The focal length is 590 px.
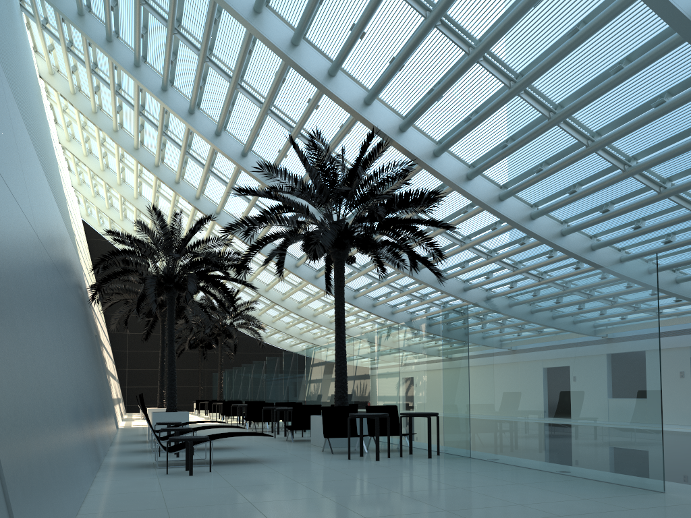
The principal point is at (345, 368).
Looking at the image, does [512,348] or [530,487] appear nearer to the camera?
[530,487]

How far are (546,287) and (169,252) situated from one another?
11864 mm

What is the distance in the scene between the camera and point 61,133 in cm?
2758

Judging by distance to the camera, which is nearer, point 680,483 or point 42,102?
point 680,483

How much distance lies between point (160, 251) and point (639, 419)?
533 inches

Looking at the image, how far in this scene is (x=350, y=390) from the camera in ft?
50.7

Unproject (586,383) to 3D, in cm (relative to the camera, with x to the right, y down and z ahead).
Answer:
(308, 19, 752)

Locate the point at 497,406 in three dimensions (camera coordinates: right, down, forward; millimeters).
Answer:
(2421, 604, 9361)

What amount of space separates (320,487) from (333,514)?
5.37 feet

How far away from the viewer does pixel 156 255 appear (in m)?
17.6

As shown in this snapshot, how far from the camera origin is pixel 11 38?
37.7ft

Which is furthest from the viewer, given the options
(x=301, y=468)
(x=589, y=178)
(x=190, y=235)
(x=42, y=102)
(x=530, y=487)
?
(x=42, y=102)

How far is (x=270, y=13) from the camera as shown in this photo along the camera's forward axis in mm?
12211

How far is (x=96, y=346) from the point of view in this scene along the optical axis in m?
17.5

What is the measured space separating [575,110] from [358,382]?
7.80m

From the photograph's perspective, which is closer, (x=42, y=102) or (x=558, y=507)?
(x=558, y=507)

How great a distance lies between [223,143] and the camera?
17877 mm

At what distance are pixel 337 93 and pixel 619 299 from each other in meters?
8.33

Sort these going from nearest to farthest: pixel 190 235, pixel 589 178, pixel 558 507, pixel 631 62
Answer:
pixel 558 507
pixel 631 62
pixel 589 178
pixel 190 235

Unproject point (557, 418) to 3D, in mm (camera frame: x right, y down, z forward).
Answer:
(2893, 685, 8046)

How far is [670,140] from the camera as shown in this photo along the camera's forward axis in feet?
35.2

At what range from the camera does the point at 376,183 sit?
470 inches

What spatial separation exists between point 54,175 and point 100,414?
8.04 metres
